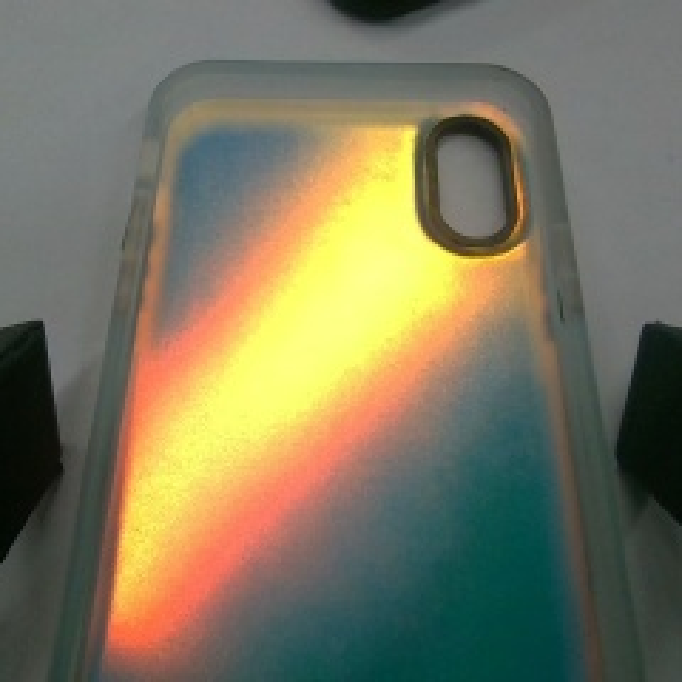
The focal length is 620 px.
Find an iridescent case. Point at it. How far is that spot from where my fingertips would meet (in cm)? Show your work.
Where the fingertips would meet: pixel (328, 352), depth ≈ 11.2 cm
Iridescent case: pixel (345, 524), depth ≈ 9.2 cm
Forward = object depth - fingertip depth = 9.2 - 11.2 = -2.0 cm
Right of the fingertips ≈ 0.1 cm
Down from the fingertips ≈ 2.5 cm
Straight-line distance = sqrt(forward^2 + right^2 + down^2) = sqrt((-2.0)^2 + 0.1^2 + 2.5^2) = 3.2 cm
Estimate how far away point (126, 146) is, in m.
0.123
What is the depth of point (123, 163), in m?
0.121
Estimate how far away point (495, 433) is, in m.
0.098
